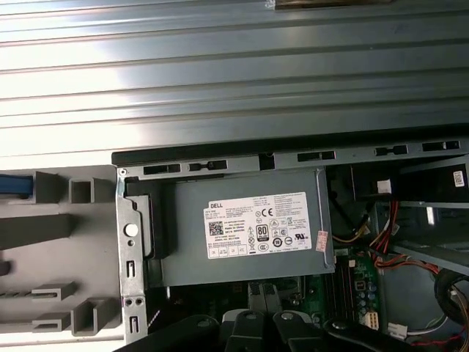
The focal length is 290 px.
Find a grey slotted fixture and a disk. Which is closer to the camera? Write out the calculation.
Grey slotted fixture: at (66, 242), depth ≈ 36.9 cm
Disk: at (15, 184), depth ≈ 31.2 cm
Depths: 31.2 < 36.9
Answer: disk
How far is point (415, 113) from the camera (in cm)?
37.6
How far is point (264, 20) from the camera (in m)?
0.389
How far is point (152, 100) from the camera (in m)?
0.385
